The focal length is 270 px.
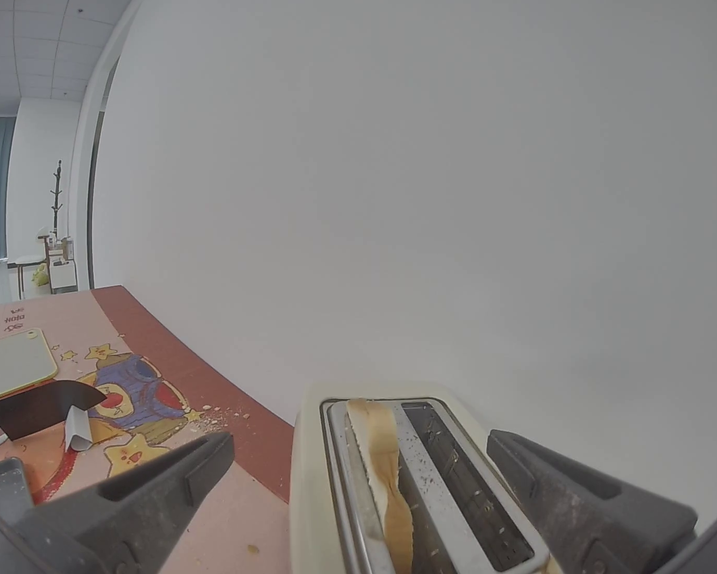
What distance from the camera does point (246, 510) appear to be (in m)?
0.205

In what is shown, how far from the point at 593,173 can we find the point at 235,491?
17.12 inches

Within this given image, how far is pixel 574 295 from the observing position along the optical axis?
166 mm

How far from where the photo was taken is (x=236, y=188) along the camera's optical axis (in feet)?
1.150

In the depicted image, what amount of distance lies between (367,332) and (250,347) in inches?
7.80

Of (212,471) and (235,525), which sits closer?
(212,471)

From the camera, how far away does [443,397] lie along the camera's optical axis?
0.208 m

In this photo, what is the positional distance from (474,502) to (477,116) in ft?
0.881

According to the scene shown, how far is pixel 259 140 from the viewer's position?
32.0cm

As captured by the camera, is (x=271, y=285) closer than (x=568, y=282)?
No

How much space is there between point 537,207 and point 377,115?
0.168 m

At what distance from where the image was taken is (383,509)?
10.2 cm

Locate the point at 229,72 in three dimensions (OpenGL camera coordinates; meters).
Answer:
(-0.214, 0.361, -0.353)

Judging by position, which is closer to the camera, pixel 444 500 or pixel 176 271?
pixel 444 500

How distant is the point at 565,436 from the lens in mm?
169

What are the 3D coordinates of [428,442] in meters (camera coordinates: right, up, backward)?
(0.047, -0.103, -0.158)

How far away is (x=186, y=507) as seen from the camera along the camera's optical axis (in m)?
0.058

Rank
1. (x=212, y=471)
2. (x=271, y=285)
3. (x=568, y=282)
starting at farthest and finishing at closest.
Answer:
(x=271, y=285) → (x=568, y=282) → (x=212, y=471)

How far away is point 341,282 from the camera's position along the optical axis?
0.891ft

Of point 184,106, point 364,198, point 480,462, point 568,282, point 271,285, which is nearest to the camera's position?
point 480,462

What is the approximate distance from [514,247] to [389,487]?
18.3cm

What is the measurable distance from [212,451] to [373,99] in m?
0.297

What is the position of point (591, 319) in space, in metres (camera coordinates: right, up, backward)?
(0.173, -0.022, -0.159)
